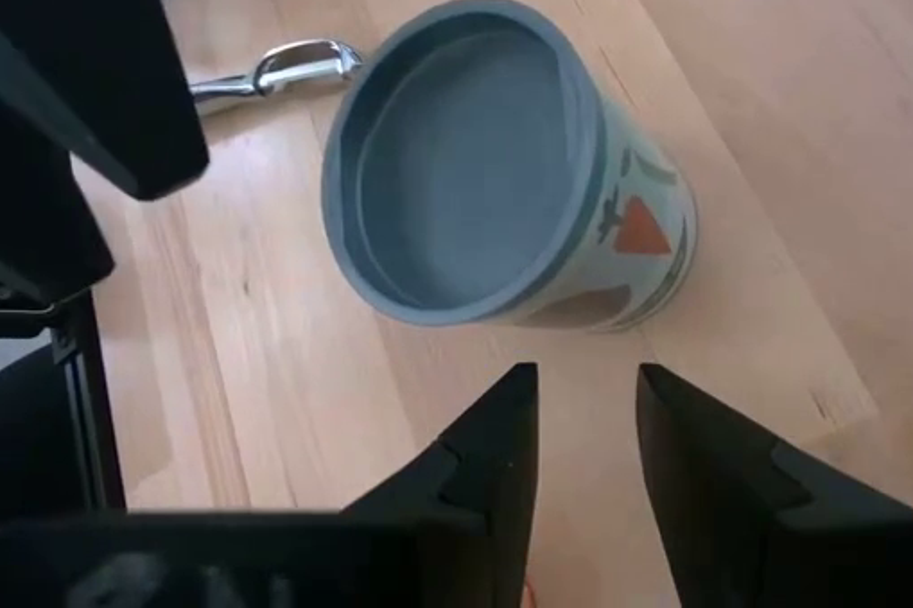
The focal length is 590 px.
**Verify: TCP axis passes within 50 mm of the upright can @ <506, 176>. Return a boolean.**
True

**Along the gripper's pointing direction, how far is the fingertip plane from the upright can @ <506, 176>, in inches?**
0.7

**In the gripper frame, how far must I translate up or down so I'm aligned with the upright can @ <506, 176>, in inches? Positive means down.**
-1.4

